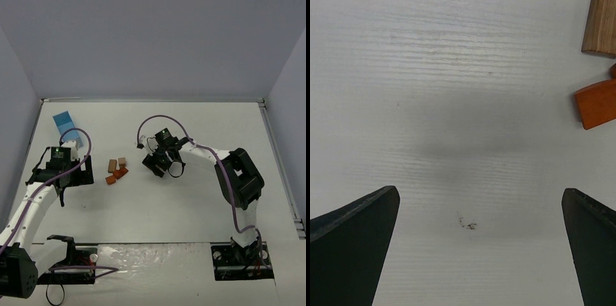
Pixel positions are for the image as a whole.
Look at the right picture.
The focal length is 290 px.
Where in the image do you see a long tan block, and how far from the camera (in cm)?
(611, 12), 20.5 cm

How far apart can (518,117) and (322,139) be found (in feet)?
0.51

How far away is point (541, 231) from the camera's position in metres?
0.26

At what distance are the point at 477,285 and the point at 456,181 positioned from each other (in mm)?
104

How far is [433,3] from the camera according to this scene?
0.22 meters

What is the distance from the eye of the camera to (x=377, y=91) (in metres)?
0.23

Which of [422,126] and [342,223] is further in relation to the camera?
[422,126]

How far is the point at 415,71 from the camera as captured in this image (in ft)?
0.75

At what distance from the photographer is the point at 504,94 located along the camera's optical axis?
0.23 meters

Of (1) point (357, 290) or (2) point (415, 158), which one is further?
(2) point (415, 158)

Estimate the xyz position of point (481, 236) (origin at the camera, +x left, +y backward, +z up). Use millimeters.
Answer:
(-16, -259, -75)

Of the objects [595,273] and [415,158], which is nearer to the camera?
[595,273]

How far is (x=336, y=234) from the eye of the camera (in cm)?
9.5

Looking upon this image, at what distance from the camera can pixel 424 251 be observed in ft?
0.86

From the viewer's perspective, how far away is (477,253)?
0.26 metres

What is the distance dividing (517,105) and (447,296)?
7.36 inches

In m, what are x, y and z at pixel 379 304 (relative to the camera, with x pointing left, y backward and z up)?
(0.078, -0.274, -0.141)

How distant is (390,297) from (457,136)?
6.43 inches
